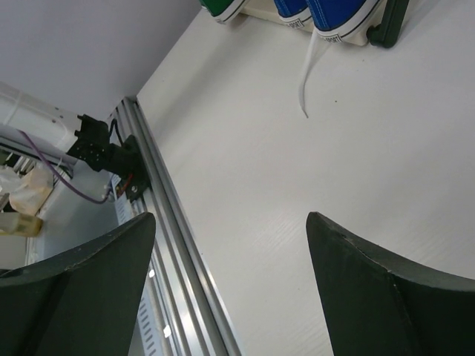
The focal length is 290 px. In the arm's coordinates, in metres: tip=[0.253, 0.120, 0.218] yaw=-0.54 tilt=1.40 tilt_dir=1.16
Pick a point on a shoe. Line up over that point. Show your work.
Shoe: pixel (294, 11)
Spot straight below the gripper: (354, 275)
Error right in the picture ≈ 0.002 m
Error up in the picture ≈ 0.357 m
Picture right, in the arm's axes = (cos(yaw), sin(yaw)) = (cos(-0.54), sin(-0.54)) = (0.858, -0.514)
Picture up, in the arm's axes = (-sin(yaw), cos(yaw)) = (0.514, 0.858)
Move = error right * picture right + error up * picture up = 0.002 * (0.858, -0.514) + 0.357 * (0.514, 0.858) = (0.185, 0.305) m
Target = tip + move = (0.253, 0.120) + (0.185, 0.305) = (0.438, 0.425) m
Length of the move = sqrt(0.185^2 + 0.305^2) = 0.357 m
Lined up before the move (within 0.02 m)? 0.357 >= 0.02, so no
